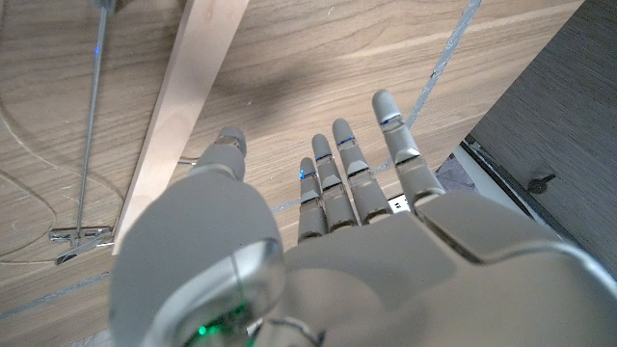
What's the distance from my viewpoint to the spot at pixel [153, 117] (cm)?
17.5cm

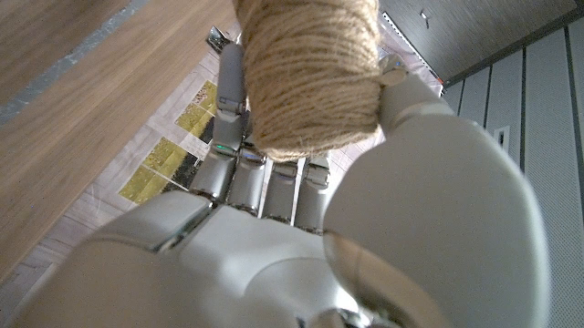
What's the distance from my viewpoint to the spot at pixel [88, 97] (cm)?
30.5cm

